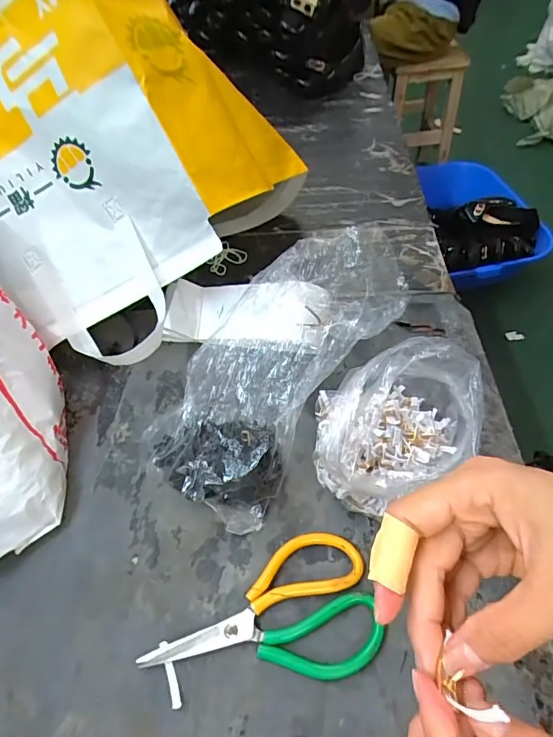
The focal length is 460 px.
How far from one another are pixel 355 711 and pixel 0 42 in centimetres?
69.7

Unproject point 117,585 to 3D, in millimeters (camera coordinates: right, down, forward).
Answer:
(-143, 196, 411)

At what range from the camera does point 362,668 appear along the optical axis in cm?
35.4

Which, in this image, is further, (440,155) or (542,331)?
(440,155)

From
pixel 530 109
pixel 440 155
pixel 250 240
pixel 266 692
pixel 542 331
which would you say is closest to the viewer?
pixel 266 692

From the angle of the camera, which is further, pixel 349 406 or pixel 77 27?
pixel 77 27

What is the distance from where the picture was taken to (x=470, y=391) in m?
0.395

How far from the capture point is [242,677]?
0.362 metres

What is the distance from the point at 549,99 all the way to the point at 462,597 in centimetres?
246.4

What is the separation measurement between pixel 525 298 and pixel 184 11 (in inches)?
53.26

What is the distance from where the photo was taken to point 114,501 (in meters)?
0.458

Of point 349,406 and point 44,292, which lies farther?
point 44,292

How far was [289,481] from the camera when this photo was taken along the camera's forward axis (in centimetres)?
45.5

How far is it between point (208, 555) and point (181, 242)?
0.326 metres

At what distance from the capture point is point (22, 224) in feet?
1.691

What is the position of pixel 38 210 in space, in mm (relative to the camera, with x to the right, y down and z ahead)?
(-268, -178, 515)

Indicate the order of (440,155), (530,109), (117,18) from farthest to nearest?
1. (530,109)
2. (440,155)
3. (117,18)

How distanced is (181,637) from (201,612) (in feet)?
0.080

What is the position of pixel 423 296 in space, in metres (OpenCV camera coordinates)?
(0.179, -0.088, 0.557)

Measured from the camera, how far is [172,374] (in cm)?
53.7

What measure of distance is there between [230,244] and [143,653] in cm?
49.0

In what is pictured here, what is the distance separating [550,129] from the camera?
1.939 m

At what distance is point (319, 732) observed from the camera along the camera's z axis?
0.337 metres
